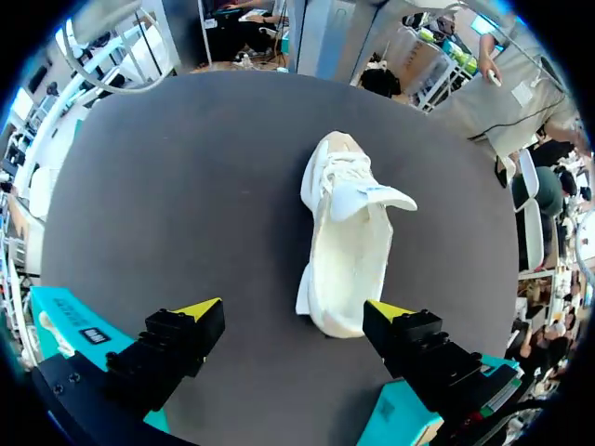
[request] Work out how far the spot at pixel (440, 238) is from the camera's viewpoint. Use a full sentence.
[reply] The spot at pixel (440, 238) sits 0.312 m from the camera.
[request] What is the distance between the camera and the spot at pixel (183, 84)? Use a full sentence.
[reply] From the viewpoint of this photo, the spot at pixel (183, 84) is 0.348 m away.
[request] please estimate depth for the spot at pixel (143, 118)
Use a full sentence.
[reply] The range from the camera to the spot at pixel (143, 118) is 0.319 m.
[request] What's the camera's distance to the spot at pixel (213, 85)? Use a full sentence.
[reply] The spot at pixel (213, 85) lies at roughly 0.350 m from the camera.
[request] How far apart are the spot at pixel (143, 118) and the spot at pixel (171, 102) in real space, point to point? Reply in plain English.
[reply] Straight-line distance, the spot at pixel (143, 118) to the spot at pixel (171, 102): 0.083 m.
